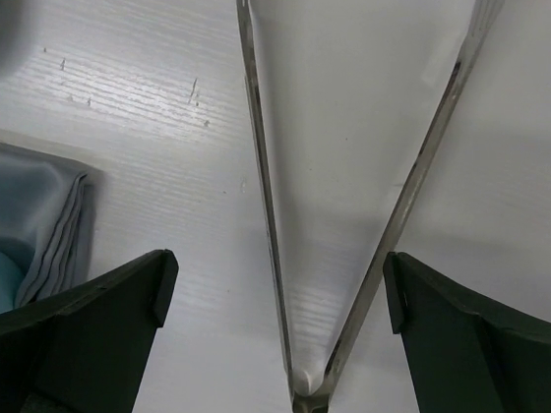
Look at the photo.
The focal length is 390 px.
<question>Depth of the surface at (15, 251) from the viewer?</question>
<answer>22.1 cm</answer>
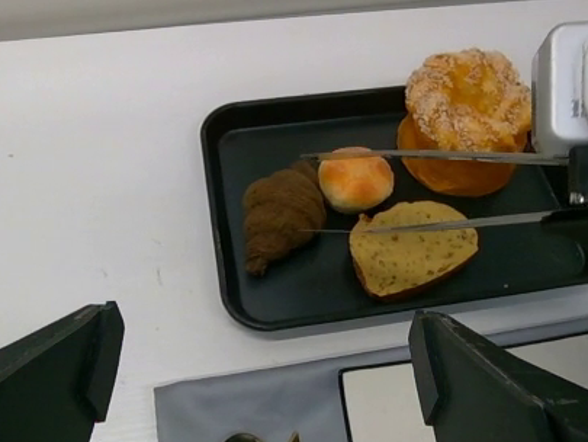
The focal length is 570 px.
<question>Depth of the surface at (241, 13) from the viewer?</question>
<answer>68.0 cm</answer>
